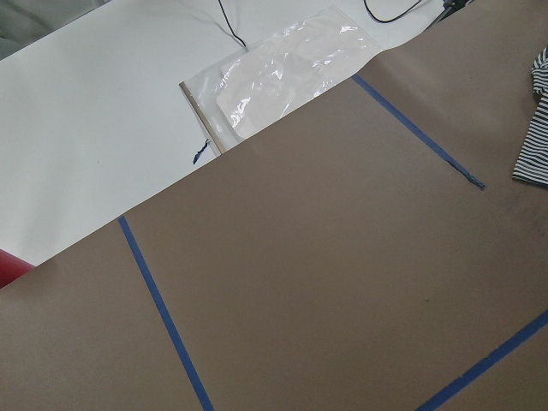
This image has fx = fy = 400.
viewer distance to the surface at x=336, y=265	0.47 meters
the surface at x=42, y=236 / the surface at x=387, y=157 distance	0.59 meters
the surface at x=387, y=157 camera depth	0.53 meters
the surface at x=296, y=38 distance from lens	0.82 meters
